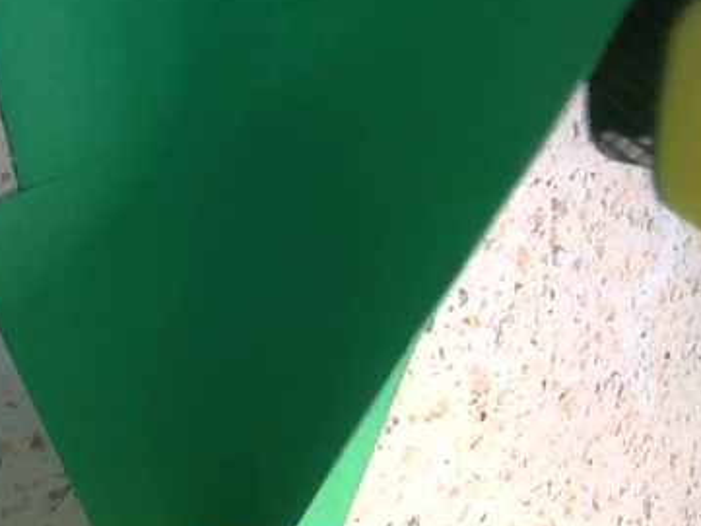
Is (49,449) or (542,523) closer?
(49,449)

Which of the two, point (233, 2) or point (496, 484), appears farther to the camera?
point (496, 484)

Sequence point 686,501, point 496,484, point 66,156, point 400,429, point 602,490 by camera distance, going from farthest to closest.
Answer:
1. point 686,501
2. point 602,490
3. point 496,484
4. point 400,429
5. point 66,156

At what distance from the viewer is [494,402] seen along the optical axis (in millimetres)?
151

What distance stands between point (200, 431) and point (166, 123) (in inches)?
1.44

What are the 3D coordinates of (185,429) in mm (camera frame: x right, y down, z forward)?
(-20, 20, 89)

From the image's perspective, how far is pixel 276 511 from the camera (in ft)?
0.286

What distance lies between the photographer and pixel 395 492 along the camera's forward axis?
0.431 ft

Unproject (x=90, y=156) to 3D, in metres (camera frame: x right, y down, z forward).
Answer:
(-0.028, -0.012, 0.080)

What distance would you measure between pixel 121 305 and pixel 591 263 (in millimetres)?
118

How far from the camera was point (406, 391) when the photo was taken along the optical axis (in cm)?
13.0

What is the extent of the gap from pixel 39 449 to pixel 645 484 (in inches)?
6.95

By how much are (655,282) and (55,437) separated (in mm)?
159

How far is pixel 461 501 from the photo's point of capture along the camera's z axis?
0.147 meters

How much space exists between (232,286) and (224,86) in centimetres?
2.2

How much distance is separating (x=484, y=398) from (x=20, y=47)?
106 mm

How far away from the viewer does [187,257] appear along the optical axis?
0.283ft

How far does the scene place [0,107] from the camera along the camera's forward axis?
0.074m

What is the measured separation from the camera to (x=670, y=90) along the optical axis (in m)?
0.051

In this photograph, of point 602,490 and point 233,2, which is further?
point 602,490

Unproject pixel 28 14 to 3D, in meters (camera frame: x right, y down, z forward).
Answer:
(-0.033, -0.025, 0.074)

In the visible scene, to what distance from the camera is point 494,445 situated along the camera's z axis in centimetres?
15.3

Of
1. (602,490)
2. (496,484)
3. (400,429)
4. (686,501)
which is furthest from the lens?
(686,501)
